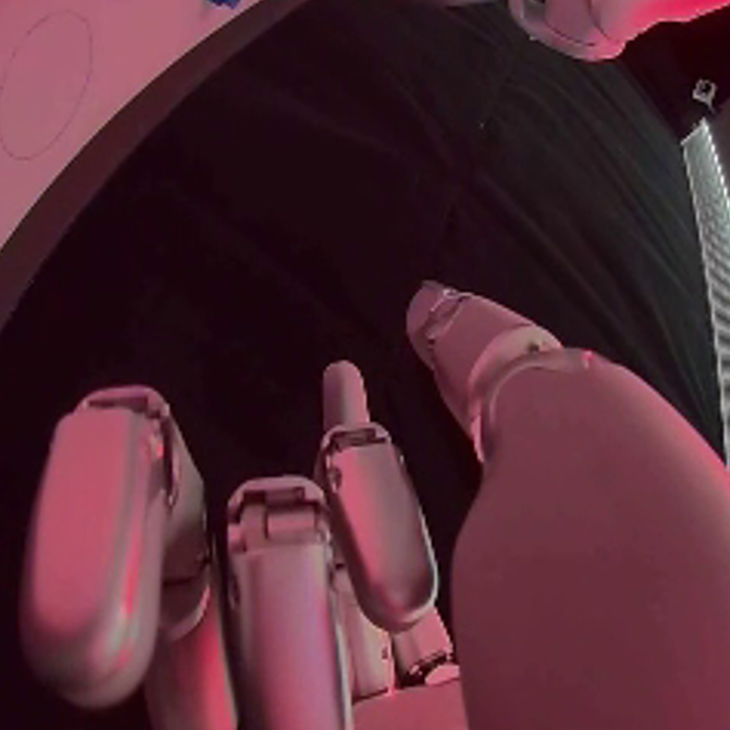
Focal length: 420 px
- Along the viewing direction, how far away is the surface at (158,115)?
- 0.314 metres
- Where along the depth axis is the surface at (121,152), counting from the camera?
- 0.292 metres
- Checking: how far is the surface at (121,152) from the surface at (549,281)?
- 0.953 metres
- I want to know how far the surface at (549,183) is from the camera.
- 1.150 metres
